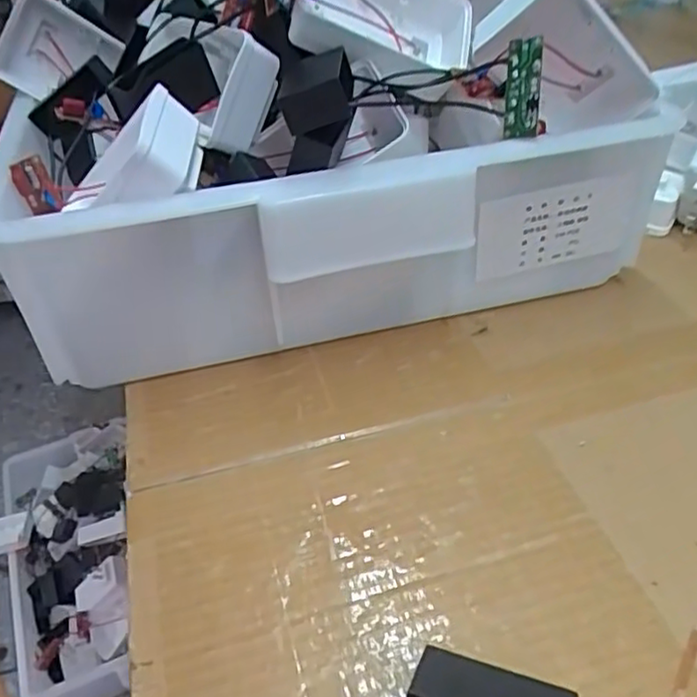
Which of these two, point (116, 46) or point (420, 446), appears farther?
point (116, 46)

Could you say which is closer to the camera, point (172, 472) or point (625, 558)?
point (625, 558)

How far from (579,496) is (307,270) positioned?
0.500 feet

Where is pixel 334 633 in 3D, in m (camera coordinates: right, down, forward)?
(-0.005, 0.101, 0.232)

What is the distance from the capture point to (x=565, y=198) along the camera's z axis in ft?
1.11

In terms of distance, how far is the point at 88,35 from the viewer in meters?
0.39

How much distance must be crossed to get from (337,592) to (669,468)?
0.15 metres

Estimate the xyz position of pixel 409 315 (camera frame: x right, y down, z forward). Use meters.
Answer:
(0.034, -0.018, 0.364)

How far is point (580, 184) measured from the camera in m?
0.34

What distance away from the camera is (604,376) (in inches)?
12.88

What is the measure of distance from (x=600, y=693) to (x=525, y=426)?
12.0cm

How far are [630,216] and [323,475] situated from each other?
0.728ft

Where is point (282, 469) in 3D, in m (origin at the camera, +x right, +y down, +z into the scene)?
(-0.029, 0.054, 0.293)

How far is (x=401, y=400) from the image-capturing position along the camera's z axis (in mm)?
323

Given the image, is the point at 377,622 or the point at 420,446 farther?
the point at 420,446

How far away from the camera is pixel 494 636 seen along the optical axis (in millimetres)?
228

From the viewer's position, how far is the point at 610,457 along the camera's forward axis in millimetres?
289

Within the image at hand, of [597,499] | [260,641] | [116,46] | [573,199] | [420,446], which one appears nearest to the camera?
[260,641]

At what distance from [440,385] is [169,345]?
139mm

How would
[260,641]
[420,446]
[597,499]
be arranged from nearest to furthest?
1. [260,641]
2. [597,499]
3. [420,446]

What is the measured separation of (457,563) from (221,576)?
0.09 m

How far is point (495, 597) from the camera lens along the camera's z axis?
0.785 ft

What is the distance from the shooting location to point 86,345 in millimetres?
315
